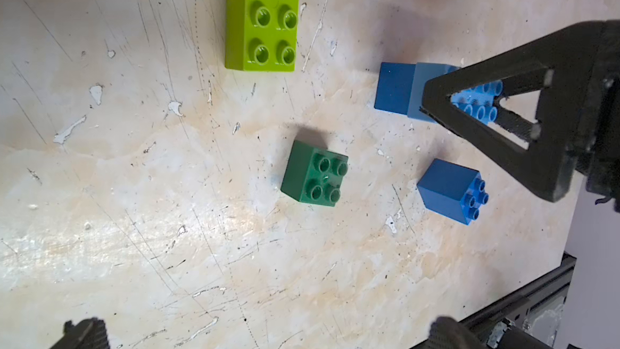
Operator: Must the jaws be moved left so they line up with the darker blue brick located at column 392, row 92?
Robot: No.
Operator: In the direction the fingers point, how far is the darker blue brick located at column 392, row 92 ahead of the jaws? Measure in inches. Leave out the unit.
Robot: 6.6
